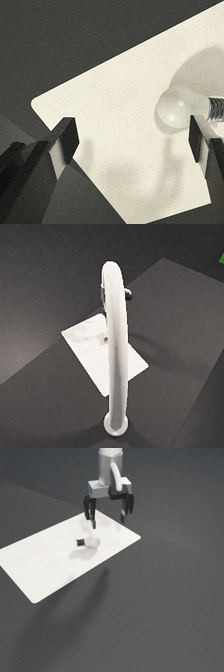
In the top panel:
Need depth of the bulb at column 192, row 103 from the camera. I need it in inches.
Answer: 7.5 inches.
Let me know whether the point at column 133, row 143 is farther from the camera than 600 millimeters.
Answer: No.
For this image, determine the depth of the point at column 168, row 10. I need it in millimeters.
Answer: 193 millimeters.
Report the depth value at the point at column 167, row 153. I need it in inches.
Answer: 10.5 inches.
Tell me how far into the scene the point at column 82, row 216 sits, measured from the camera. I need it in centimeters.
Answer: 154.6 centimeters.
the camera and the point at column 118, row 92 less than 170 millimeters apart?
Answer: No.
